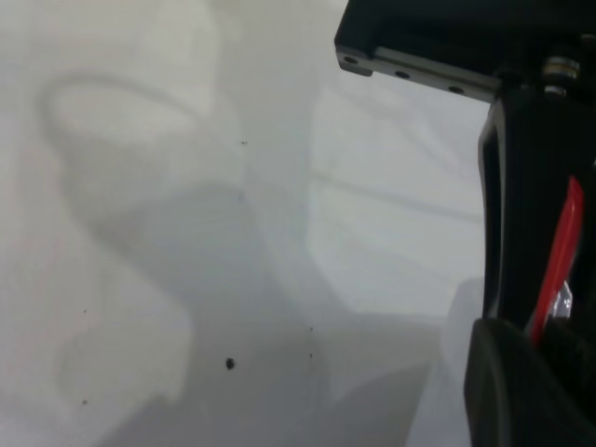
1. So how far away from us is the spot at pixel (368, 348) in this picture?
11.5 inches
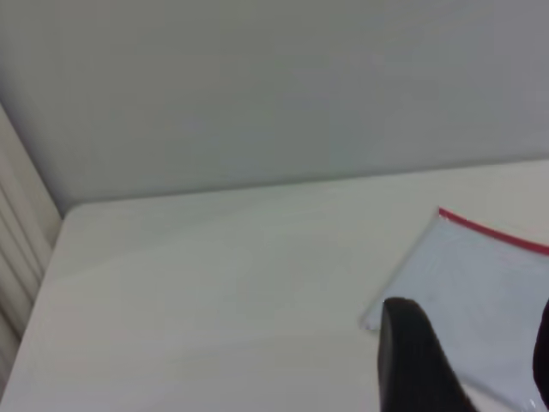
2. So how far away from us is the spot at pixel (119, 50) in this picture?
25.7 inches
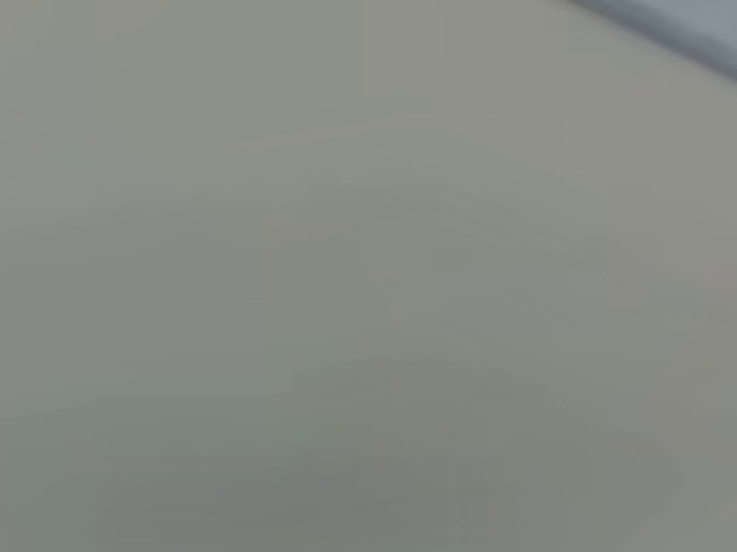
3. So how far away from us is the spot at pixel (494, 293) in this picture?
20.9 inches
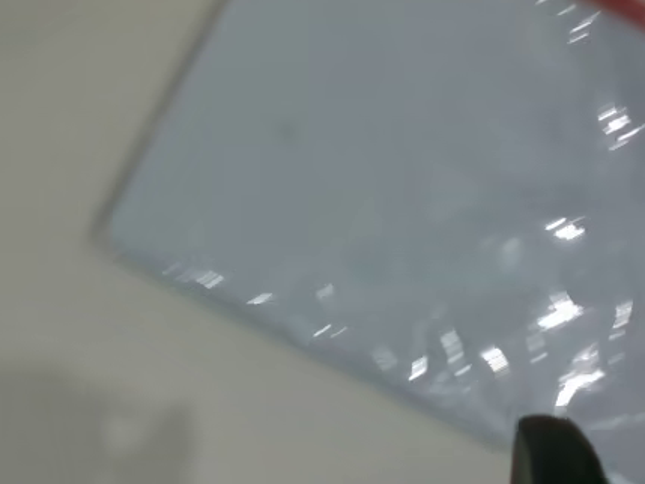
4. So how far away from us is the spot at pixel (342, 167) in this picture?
17.0 inches
